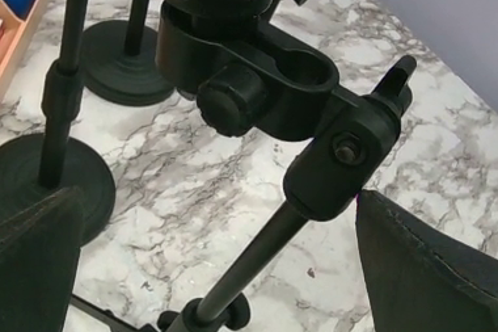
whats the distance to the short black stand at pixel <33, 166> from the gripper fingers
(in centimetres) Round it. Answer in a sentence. Distance is 31 centimeters.
